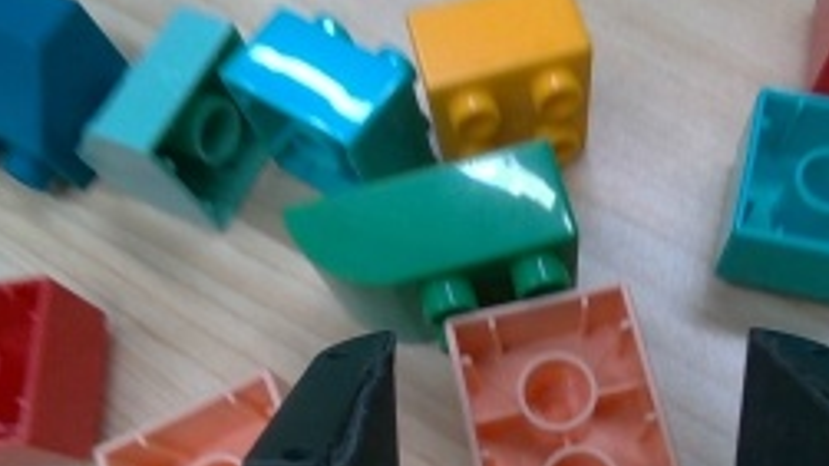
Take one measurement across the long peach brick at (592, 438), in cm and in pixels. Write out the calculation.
True size ≈ 3.1 cm
Edges: (475, 465), (665, 423)
Size in the image = √((665 − 475)² + (465 − 423)²) = 195 px
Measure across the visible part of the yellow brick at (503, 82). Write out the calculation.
True size ≈ 3.0 cm
Edges: (428, 101), (589, 61)
Size in the image = √((589 − 428)² + (101 − 61)²) = 166 px
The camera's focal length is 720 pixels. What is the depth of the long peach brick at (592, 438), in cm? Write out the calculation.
Distance from the camera = focal length × true size / size in the image = 720 × 3.1 / 195 = 11.4 cm
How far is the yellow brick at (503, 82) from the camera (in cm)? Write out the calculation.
Distance from the camera = focal length × true size / size in the image = 720 × 3.0 / 166 = 13.0 cm
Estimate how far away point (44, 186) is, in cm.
15.6
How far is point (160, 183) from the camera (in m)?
0.140
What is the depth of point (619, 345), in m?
0.124
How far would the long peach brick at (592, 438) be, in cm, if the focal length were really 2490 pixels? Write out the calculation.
Distance from the camera = focal length × true size / size in the image = 2490 × 3.1 / 195 = 39.6 cm
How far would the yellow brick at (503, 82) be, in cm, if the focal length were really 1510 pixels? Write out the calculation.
Distance from the camera = focal length × true size / size in the image = 1510 × 3.0 / 166 = 27.3 cm
